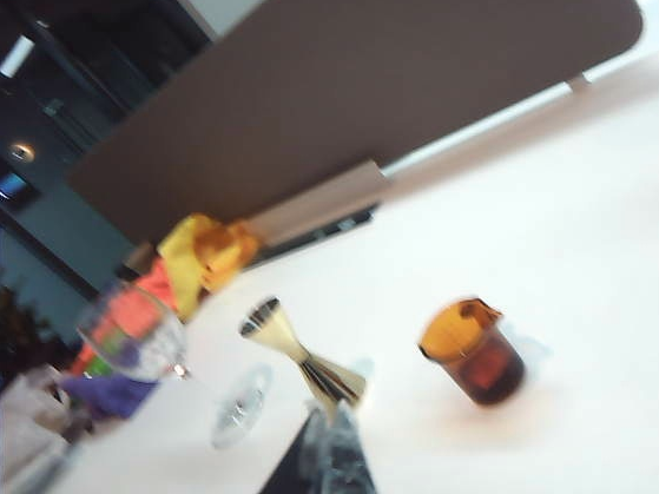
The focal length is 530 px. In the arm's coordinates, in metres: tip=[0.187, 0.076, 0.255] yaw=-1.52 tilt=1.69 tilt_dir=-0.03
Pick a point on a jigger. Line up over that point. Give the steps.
Jigger: at (298, 356)
Going straight down, the gripper lands: below the picture
Gap right in the picture ≈ -0.197 m
Gap up in the picture ≈ 0.316 m
Picture right, in the arm's axes = (cos(yaw), sin(yaw)) = (cos(-1.52), sin(-1.52)) = (0.051, -0.999)
Picture up, in the arm's axes = (-sin(yaw), cos(yaw)) = (0.999, 0.051)
Move = gap right * picture right + gap up * picture up = -0.197 * (0.051, -0.999) + 0.316 * (0.999, 0.051) = (0.306, 0.213) m
Target = tip + move = (0.187, 0.076) + (0.306, 0.213) = (0.493, 0.289) m
Distance to move = sqrt(0.306^2 + 0.213^2) = 0.373 m
Lined up already (within 0.02 m)? 0.373 >= 0.02, so no
